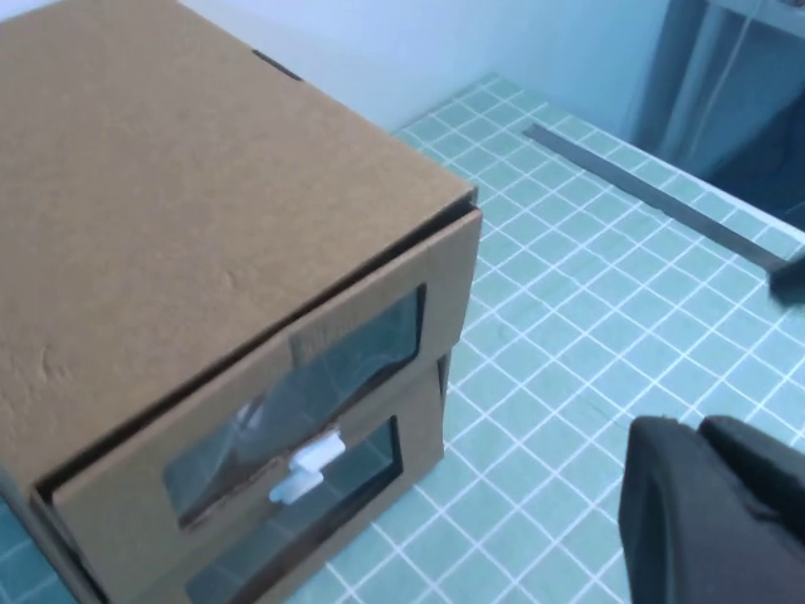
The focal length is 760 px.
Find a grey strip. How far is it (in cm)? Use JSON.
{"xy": [649, 196], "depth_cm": 88.6}
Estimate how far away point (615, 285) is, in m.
0.791
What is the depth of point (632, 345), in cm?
73.8
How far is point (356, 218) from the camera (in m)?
0.398
